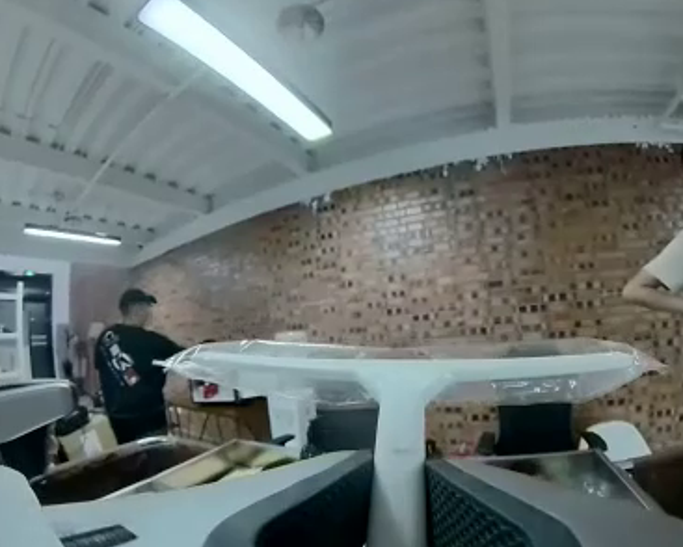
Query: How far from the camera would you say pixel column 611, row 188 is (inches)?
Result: 63.9 in
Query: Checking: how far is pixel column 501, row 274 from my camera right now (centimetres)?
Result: 198.3 cm
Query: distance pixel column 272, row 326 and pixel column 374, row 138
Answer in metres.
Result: 2.314 m
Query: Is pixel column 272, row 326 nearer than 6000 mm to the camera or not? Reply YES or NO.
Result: YES
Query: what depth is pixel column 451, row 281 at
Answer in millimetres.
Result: 2182 mm
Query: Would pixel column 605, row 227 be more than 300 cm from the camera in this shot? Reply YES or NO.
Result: NO
